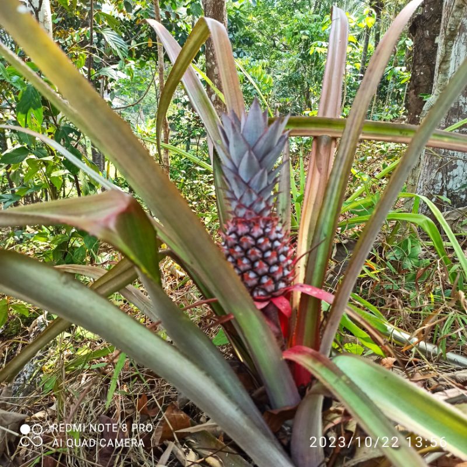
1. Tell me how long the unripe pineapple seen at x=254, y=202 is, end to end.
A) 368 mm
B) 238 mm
B) 238 mm
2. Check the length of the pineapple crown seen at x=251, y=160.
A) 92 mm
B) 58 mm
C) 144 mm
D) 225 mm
C) 144 mm
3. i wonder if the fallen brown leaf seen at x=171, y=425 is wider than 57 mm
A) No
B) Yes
A) No
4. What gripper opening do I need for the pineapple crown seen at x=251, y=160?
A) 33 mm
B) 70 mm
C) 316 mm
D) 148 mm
B) 70 mm
